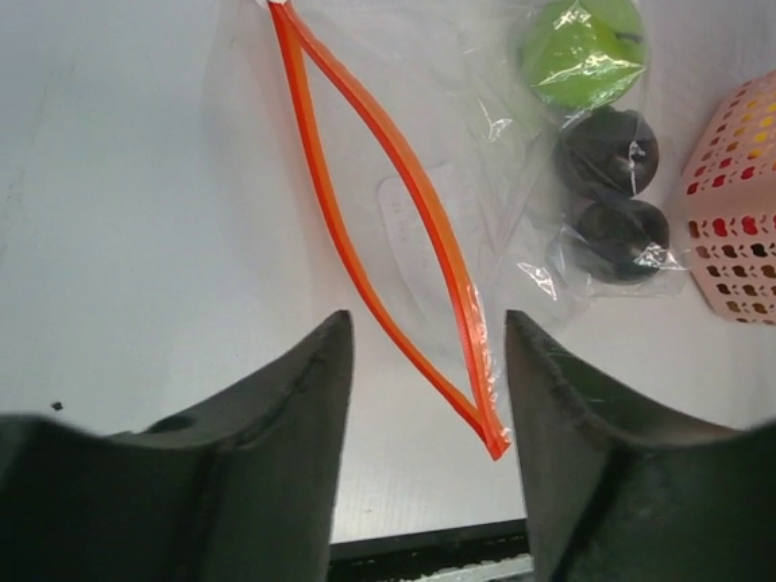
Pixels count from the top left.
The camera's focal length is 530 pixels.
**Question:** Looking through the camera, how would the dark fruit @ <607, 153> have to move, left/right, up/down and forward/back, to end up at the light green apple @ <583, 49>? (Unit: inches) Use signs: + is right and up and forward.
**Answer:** (-0.9, 2.4, -0.9)

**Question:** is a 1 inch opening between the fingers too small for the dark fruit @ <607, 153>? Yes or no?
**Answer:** Yes

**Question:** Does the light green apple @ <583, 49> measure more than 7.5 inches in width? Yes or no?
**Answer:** No

